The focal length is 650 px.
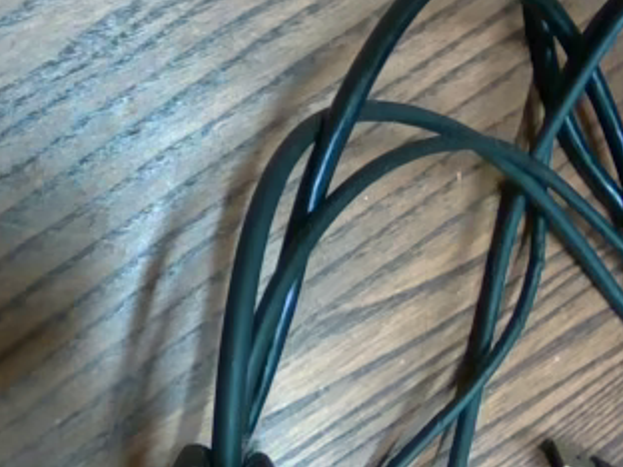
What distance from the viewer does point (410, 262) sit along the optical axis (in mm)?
160

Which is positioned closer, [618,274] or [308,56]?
[308,56]

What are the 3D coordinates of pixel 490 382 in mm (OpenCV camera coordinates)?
(45, 38, 169)

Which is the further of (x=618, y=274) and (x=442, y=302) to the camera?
(x=618, y=274)

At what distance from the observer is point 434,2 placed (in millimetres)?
164

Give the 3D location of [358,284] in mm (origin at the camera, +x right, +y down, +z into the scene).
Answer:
(11, 12, 154)

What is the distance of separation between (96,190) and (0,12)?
4.0cm

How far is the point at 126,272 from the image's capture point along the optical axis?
132 mm

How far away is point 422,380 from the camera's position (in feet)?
0.529

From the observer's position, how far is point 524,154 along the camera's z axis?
0.165m

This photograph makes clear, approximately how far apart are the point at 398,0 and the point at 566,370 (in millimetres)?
105

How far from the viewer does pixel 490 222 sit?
0.169 m

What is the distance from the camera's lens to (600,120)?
180 millimetres

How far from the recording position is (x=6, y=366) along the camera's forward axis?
12.2cm

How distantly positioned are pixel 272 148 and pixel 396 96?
3.4cm

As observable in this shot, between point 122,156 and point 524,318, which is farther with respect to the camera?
point 524,318

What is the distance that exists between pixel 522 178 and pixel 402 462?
0.245ft
